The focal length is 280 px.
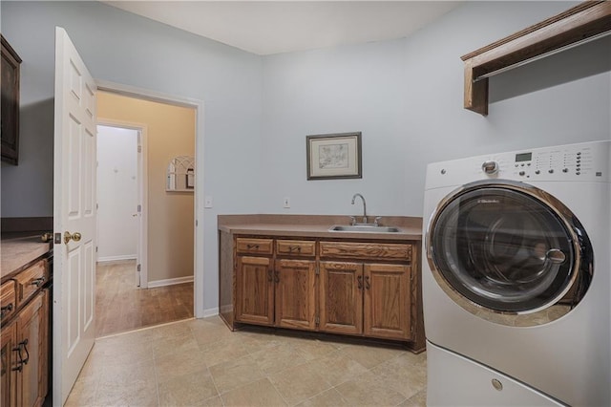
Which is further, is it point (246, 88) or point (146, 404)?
point (246, 88)

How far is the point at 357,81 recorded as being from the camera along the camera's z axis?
258 cm

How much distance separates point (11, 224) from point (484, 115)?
3.18 metres

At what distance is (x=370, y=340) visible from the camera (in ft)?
6.87

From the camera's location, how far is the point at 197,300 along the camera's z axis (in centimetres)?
253

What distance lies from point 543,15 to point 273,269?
2.34 m

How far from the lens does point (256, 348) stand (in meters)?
2.00

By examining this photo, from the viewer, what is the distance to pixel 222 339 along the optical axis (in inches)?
83.8

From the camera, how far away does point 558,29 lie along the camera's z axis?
1.34 metres

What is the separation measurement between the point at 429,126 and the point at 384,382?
186 centimetres

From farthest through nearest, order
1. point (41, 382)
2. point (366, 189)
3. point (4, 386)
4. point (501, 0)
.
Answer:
point (366, 189)
point (501, 0)
point (41, 382)
point (4, 386)

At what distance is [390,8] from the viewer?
212cm

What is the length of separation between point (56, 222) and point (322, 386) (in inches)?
63.4

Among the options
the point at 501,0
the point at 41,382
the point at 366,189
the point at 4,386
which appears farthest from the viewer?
the point at 366,189

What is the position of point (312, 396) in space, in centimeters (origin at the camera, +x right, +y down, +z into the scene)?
(4, 104, 150)

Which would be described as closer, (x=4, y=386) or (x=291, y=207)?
(x=4, y=386)

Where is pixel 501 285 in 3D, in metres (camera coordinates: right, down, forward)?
(0.82, 0.34, 1.16)

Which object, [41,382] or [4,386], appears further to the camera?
[41,382]

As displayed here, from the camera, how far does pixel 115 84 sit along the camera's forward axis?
7.01 ft

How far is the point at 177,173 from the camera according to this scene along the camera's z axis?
3.57m

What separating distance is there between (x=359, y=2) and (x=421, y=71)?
0.73 m

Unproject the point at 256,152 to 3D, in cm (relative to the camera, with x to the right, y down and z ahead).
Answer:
(-50, -52, 283)

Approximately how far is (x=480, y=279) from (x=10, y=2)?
10.6 feet
